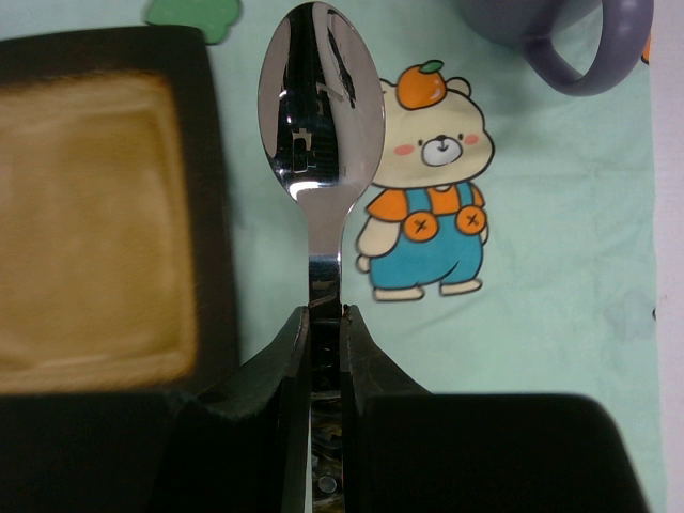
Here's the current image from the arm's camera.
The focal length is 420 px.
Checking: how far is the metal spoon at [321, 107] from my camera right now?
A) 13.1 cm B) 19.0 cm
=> A
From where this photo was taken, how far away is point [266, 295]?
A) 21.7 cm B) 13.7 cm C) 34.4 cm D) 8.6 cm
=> A
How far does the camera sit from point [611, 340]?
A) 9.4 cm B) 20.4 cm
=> B
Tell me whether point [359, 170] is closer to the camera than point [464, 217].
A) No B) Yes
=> B
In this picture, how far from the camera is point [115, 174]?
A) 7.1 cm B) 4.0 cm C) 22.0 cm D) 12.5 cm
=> C
